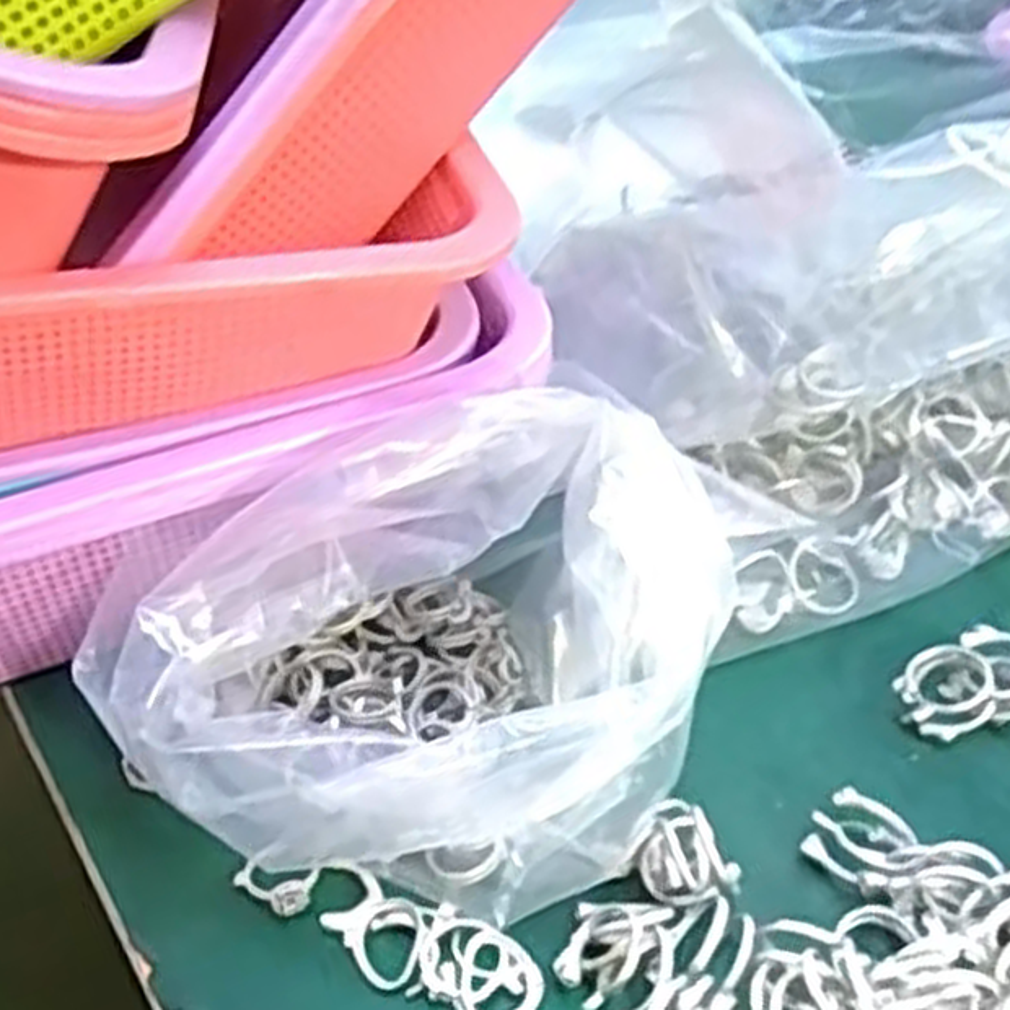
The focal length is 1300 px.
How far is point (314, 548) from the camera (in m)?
0.297
